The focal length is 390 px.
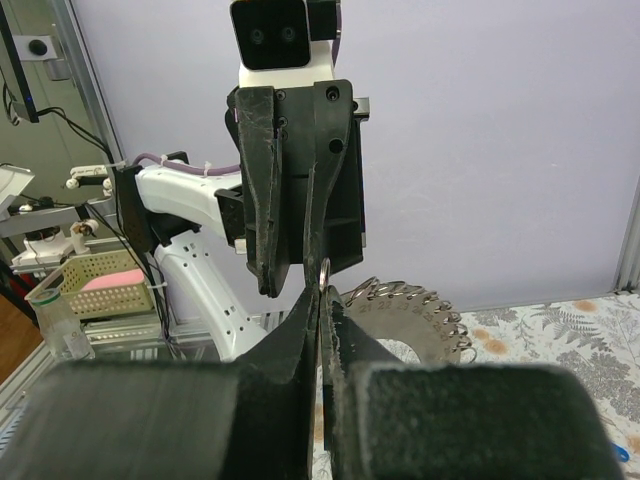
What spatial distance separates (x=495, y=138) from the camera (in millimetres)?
730

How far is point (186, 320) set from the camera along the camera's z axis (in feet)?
2.897

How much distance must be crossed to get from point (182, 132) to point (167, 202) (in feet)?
0.987

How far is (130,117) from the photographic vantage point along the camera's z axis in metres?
0.698

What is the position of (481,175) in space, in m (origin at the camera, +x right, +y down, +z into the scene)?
(0.308, -0.135, 0.761)

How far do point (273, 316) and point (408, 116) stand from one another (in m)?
0.501

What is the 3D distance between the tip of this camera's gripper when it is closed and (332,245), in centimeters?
7.1

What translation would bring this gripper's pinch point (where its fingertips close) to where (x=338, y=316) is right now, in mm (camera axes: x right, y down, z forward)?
(5, 2, -39)

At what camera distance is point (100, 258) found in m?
1.122

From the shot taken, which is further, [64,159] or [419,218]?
[64,159]

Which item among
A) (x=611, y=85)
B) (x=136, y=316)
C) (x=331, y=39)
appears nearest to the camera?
(x=331, y=39)

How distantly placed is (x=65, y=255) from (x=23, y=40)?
83.7 cm

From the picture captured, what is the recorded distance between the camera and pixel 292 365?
7.5cm

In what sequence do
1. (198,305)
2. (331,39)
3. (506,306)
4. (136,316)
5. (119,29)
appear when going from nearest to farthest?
(331,39), (198,305), (119,29), (506,306), (136,316)

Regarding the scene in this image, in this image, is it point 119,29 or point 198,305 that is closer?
point 198,305

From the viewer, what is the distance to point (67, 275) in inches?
42.15

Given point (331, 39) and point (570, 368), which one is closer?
point (331, 39)

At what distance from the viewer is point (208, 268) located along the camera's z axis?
53.8cm

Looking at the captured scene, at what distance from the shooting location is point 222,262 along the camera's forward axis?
2.715 feet

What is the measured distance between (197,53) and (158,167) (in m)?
0.291

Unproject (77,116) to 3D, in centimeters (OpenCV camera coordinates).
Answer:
(-44.7, -23.3, 70.4)

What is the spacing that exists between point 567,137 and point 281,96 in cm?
71.4

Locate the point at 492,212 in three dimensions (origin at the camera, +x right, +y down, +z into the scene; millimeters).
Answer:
(345, -65, 796)

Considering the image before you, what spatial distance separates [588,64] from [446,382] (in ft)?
2.795

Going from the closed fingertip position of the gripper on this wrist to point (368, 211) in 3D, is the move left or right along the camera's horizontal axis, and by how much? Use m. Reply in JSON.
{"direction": "right", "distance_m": 0.091}

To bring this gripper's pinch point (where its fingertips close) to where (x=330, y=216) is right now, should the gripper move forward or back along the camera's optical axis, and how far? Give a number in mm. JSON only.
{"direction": "forward", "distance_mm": 66}

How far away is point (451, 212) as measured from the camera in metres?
0.794
